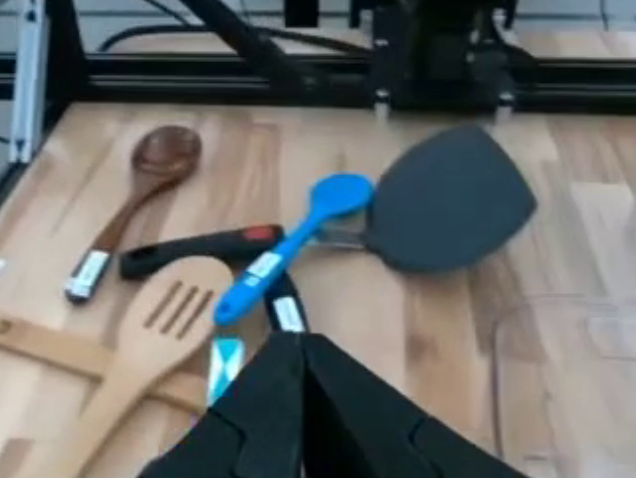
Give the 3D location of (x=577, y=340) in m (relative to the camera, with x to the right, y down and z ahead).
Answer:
(0.156, 0.062, 0.414)

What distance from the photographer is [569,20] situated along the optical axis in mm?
2899

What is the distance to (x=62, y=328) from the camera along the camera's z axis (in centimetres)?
40.6

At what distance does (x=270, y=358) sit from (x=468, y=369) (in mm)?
321

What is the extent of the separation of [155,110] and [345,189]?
231mm

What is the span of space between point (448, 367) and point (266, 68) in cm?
34.0

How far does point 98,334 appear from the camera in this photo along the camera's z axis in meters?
0.403

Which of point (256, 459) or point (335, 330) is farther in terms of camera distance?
point (335, 330)

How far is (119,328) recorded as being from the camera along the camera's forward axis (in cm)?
39.2

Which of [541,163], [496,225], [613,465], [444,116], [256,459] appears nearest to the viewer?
[256,459]

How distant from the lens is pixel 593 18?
9.570 feet

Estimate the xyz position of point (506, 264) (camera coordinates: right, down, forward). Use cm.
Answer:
(12.8, 1.8, 46.4)

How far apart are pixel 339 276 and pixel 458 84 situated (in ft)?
0.827

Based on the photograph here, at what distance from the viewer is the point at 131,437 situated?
34.8 cm

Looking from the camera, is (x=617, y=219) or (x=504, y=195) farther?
(x=617, y=219)

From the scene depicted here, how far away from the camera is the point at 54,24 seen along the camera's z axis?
58.0 centimetres

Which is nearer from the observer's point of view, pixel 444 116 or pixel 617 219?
pixel 617 219

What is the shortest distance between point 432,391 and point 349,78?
34.0 centimetres

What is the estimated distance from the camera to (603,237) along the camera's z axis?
0.488 m

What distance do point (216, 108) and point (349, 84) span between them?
129 millimetres

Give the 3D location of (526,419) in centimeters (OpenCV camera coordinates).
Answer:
(11.3, 9.9, 37.0)

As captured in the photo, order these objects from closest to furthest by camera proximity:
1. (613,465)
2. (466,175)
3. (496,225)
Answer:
(613,465), (496,225), (466,175)

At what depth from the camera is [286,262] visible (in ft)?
1.401
